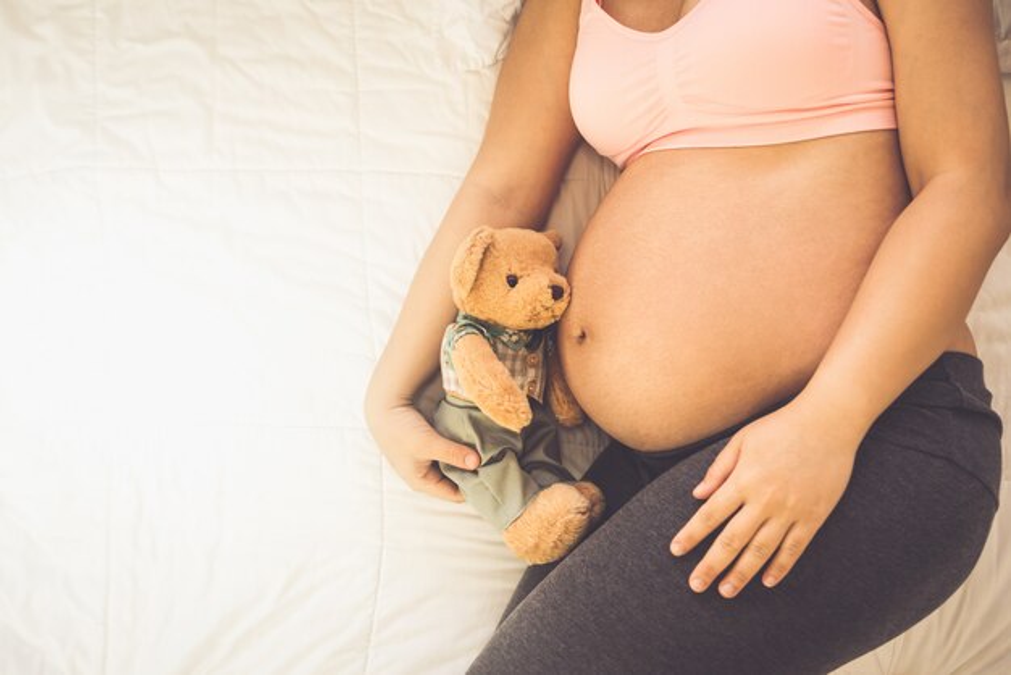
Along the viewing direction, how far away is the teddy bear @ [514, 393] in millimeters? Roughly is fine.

953 millimetres.

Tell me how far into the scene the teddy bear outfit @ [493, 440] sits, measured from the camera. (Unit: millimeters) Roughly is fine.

1006 millimetres.

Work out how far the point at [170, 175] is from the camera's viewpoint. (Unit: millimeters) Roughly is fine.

1179 millimetres.

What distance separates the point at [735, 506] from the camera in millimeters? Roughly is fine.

874 millimetres.

